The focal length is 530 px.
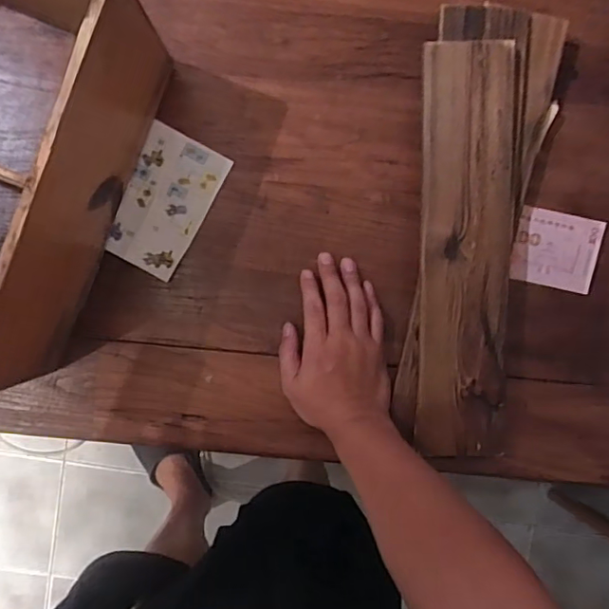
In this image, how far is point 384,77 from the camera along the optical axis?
54.9 cm

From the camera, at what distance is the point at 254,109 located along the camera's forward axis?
54.8cm

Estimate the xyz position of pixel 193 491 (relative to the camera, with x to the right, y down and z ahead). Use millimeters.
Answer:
(-262, 440, 1249)

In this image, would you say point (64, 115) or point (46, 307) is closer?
point (64, 115)

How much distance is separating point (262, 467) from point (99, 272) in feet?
2.973

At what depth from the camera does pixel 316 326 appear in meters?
0.521

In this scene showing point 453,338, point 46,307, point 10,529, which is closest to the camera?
point 46,307

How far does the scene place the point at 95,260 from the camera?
0.534 metres

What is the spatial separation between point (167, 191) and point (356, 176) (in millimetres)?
196

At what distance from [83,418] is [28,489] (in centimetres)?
97.6

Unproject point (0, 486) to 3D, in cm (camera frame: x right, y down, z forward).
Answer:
(-76.6, 45.8, 133.9)

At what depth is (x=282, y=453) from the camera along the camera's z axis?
565mm

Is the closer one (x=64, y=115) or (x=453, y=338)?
(x=64, y=115)

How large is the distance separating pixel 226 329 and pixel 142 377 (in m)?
0.100

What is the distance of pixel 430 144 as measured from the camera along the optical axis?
19.53 inches

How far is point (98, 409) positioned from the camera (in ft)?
1.836

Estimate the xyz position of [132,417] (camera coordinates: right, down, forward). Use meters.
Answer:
(-0.182, 0.120, 0.561)

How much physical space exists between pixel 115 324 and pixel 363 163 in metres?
0.311

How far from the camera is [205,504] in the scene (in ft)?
4.297

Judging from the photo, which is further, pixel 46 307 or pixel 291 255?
pixel 291 255

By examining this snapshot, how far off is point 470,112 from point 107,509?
4.252 ft

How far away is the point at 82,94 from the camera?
39.3cm

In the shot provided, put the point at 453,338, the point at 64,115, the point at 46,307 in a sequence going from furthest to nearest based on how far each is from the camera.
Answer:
the point at 453,338 > the point at 46,307 > the point at 64,115
